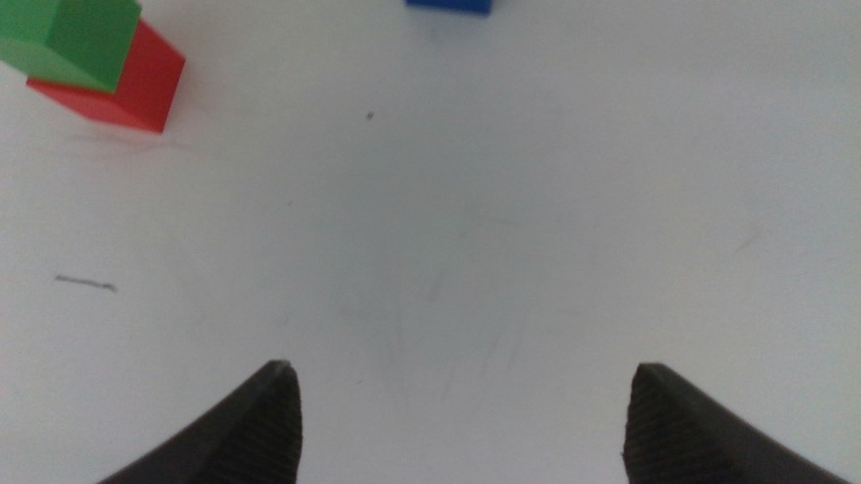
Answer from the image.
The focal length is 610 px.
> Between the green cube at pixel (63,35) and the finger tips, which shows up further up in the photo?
The green cube at pixel (63,35) is further up in the photo.
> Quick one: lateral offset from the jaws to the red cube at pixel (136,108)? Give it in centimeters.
It comes to 17.2 centimeters to the left.
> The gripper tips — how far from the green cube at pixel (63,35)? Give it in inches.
The gap is 10.2 inches.
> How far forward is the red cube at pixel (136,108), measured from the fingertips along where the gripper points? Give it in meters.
0.245 meters ahead.
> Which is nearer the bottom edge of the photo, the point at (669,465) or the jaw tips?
The point at (669,465) is nearer the bottom of the photo than the jaw tips.
